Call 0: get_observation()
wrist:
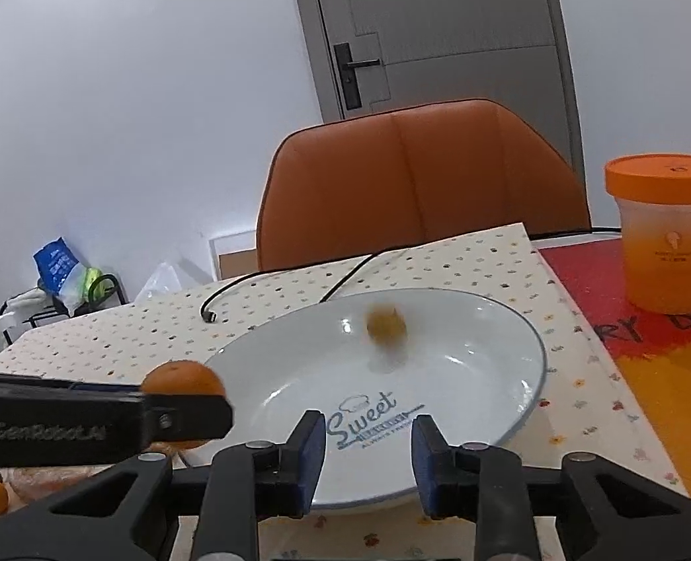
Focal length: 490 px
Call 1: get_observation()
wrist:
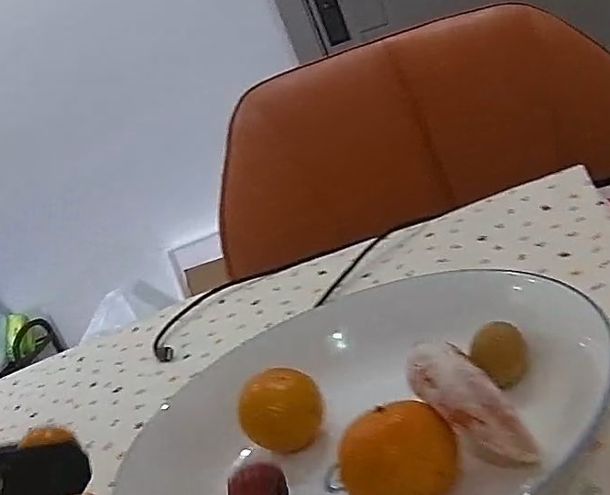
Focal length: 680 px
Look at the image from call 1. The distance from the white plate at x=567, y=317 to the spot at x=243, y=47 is 156.6 centimeters.
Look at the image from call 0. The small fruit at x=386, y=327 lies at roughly 33.5 centimeters from the camera.
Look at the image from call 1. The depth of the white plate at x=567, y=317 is 25.9 centimeters.
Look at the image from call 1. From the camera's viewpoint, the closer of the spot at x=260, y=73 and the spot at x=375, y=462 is the spot at x=375, y=462.
